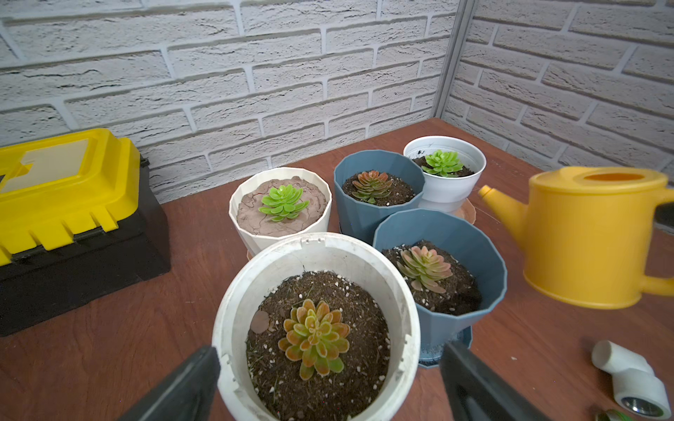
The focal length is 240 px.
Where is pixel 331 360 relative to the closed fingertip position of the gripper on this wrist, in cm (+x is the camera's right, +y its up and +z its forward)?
(0.0, -7.0, 11.6)

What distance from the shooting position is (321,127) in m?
0.633

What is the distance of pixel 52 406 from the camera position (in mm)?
272

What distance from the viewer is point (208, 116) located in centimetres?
48.9

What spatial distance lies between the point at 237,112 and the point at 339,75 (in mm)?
260

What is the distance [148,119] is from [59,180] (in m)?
0.225

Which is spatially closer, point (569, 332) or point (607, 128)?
point (569, 332)

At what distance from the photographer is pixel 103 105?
1.314 ft

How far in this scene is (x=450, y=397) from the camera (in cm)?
9.0

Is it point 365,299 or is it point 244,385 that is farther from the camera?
point 365,299

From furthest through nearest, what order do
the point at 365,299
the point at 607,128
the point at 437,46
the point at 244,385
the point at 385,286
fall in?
1. the point at 437,46
2. the point at 607,128
3. the point at 365,299
4. the point at 385,286
5. the point at 244,385

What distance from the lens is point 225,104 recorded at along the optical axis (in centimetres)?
49.3

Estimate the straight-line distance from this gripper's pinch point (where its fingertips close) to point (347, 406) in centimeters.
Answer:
13.6

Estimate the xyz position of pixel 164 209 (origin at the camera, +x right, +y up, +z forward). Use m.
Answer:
(-0.352, 0.015, 0.498)

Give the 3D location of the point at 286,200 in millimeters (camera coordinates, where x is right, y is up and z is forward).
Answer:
(-61, 21, 318)

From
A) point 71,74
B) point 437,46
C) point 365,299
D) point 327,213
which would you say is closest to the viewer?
point 365,299

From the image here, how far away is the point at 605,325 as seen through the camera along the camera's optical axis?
12.80 inches

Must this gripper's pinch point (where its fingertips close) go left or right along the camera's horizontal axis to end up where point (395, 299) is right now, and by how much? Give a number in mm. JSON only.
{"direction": "right", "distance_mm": 57}

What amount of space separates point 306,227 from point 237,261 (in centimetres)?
16.7

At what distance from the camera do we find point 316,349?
0.207 m

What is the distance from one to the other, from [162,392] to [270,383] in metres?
0.158

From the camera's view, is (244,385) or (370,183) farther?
(370,183)

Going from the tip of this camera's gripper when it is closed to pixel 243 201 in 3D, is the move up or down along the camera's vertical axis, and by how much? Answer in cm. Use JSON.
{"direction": "up", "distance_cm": 7.1}

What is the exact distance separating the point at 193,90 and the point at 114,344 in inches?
16.18

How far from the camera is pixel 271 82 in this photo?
1.685 ft

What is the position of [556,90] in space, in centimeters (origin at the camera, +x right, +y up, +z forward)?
(51.0, 26.9, 53.4)

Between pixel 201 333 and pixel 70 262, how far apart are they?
180mm
